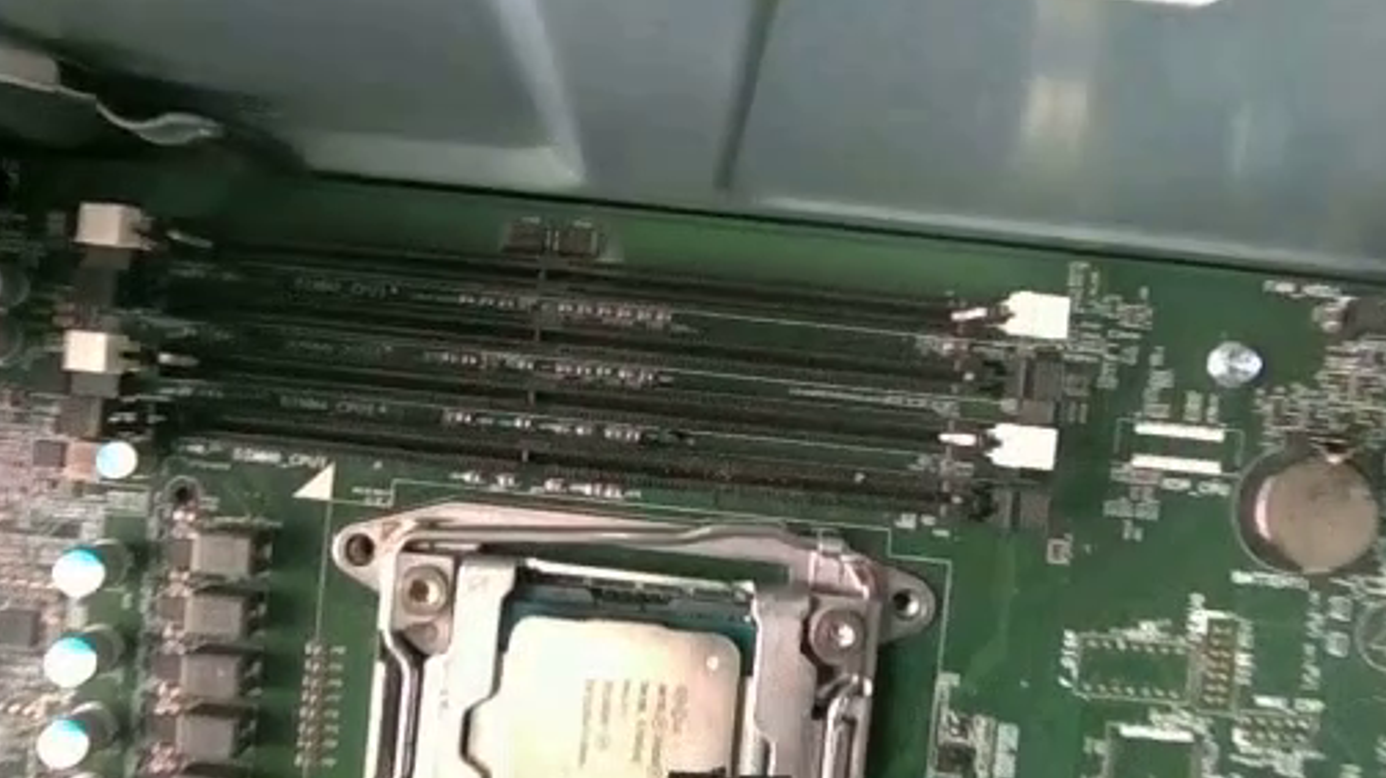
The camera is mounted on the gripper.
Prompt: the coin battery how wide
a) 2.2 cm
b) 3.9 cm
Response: a) 2.2 cm

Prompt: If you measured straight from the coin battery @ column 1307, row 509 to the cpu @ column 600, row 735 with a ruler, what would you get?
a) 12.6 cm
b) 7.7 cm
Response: a) 12.6 cm

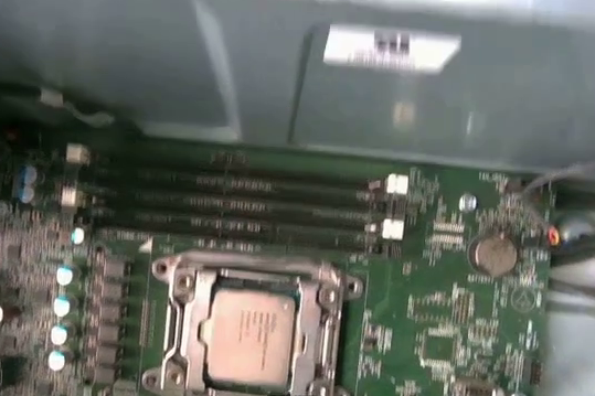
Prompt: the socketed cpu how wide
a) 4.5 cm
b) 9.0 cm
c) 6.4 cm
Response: a) 4.5 cm

